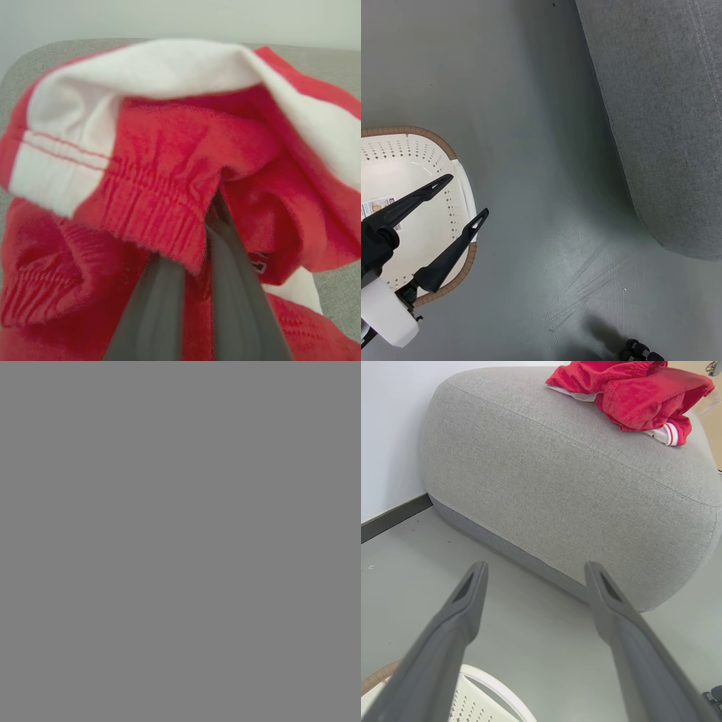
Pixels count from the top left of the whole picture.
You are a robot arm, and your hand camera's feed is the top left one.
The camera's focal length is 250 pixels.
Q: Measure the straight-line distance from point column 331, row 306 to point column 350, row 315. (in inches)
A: 0.6 in.
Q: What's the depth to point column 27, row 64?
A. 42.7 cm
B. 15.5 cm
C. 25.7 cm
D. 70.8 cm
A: C
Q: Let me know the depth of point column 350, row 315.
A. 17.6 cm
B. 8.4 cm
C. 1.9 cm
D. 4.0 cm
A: A
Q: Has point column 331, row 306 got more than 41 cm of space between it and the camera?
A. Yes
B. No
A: B
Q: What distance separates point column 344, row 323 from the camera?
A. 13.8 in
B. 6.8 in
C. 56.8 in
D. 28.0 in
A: B
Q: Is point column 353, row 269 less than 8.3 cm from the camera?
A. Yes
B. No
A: B
